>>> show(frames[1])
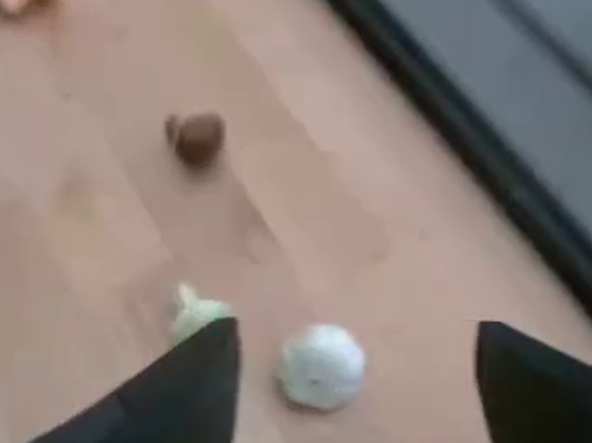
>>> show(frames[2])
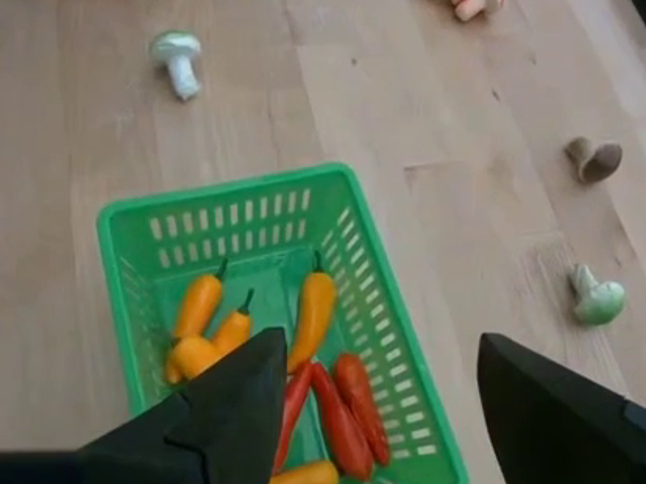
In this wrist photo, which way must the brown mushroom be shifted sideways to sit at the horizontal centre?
left
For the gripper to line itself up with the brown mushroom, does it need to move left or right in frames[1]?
left
